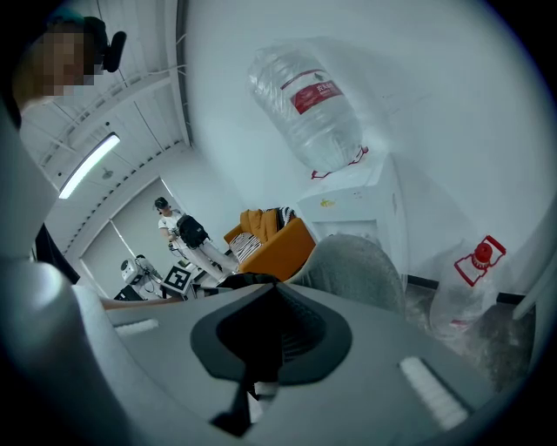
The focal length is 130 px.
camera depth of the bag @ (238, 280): 35.6 cm.
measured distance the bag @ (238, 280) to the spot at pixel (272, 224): 91.7 cm.
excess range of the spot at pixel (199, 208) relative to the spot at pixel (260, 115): 192.0 cm.
